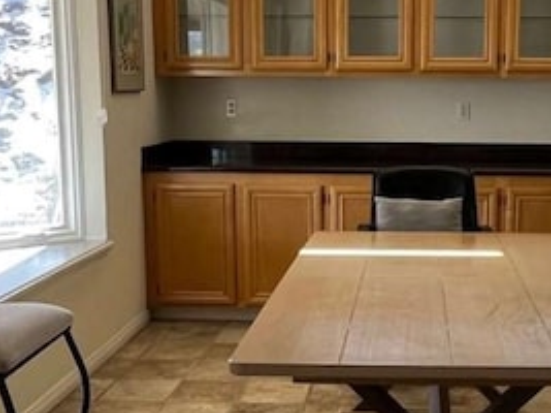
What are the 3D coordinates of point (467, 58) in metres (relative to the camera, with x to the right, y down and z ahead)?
(1.05, -0.81, 4.73)

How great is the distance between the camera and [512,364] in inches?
72.9

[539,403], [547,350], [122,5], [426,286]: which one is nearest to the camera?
[547,350]

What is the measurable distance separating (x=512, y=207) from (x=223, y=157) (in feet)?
5.67

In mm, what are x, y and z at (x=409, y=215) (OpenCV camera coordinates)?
(547, 38, 3526)

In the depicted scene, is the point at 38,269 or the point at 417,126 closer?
the point at 38,269

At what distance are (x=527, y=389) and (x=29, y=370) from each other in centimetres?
213

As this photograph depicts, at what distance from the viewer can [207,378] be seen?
399 centimetres

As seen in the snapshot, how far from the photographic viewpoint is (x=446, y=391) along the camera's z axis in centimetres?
283

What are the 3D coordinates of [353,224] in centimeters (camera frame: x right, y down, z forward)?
(43, 9, 470)

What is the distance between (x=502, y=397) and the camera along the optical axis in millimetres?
2181

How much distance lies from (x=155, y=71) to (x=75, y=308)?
5.34 feet

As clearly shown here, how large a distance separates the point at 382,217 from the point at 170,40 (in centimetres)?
197

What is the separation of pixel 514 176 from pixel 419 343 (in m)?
2.70

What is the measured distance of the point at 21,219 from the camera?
12.8 ft

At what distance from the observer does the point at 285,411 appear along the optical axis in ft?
11.6

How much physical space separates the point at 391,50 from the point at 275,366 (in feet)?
10.5

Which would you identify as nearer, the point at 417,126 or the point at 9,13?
the point at 9,13

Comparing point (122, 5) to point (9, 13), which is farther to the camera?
point (122, 5)

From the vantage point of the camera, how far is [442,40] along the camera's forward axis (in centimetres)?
474

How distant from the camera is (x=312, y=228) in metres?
4.72

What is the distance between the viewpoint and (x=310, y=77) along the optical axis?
5075 mm

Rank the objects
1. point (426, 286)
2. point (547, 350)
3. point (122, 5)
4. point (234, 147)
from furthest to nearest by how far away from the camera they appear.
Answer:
point (234, 147)
point (122, 5)
point (426, 286)
point (547, 350)
